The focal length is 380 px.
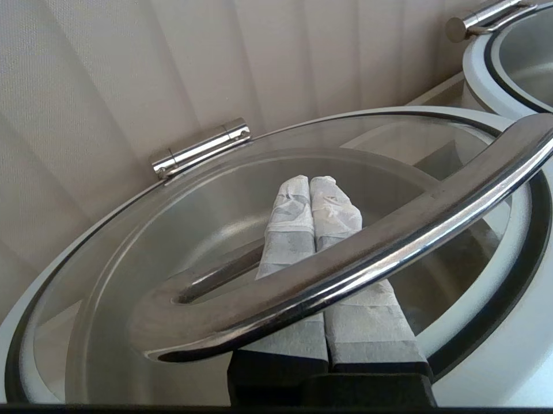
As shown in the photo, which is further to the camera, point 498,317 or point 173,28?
point 173,28

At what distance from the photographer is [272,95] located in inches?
17.96

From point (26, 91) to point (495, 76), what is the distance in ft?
1.519

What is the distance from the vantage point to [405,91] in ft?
1.865

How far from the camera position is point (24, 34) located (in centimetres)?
30.8

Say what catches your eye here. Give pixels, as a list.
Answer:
- lid (369, 245)

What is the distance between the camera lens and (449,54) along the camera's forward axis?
57.3 cm

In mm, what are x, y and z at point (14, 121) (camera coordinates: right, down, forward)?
(-236, -77, 335)

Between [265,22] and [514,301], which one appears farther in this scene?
[265,22]

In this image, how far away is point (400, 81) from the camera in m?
0.551

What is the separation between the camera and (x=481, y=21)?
0.498 m

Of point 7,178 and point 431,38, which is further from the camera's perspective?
point 431,38

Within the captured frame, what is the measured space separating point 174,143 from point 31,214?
0.164 metres

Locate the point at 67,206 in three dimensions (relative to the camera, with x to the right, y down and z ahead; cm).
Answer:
(-22.3, -0.1, 39.7)

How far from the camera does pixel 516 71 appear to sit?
499 millimetres

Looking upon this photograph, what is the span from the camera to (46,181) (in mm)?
375

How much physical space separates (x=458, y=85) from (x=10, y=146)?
22.65 inches

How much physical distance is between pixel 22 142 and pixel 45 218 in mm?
85
